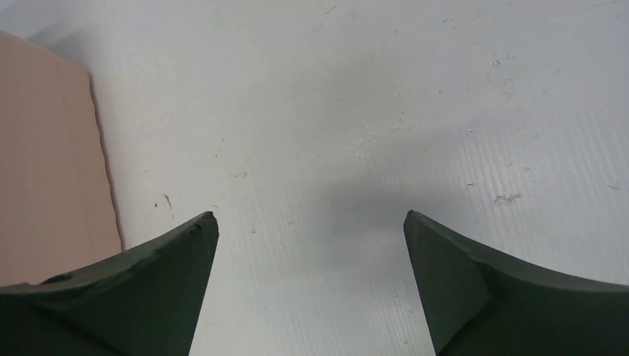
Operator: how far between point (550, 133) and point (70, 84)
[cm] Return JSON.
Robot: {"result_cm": 42.4}
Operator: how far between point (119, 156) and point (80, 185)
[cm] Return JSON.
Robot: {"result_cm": 4.7}
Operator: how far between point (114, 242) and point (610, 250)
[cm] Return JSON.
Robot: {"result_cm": 40.8}
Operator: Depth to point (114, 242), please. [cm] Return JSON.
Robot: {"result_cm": 32.1}
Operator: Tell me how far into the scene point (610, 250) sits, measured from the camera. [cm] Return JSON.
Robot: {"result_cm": 20.1}
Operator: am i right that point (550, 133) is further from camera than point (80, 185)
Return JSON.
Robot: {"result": false}
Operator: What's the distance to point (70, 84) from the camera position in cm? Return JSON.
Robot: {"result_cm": 32.2}
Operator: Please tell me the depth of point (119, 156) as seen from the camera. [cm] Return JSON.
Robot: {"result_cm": 33.1}
